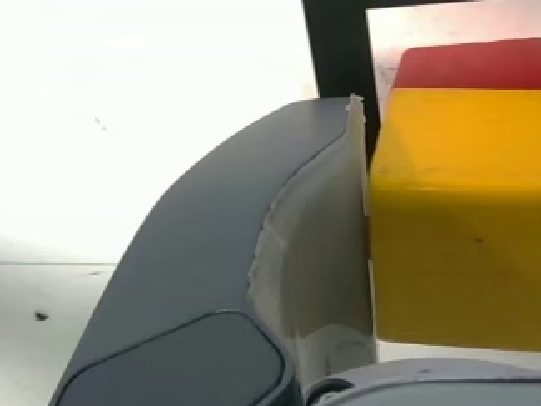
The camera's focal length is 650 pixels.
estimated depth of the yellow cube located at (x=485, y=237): 11.5cm
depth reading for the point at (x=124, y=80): 21.3cm
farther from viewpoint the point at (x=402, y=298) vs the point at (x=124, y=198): The point at (x=124, y=198)
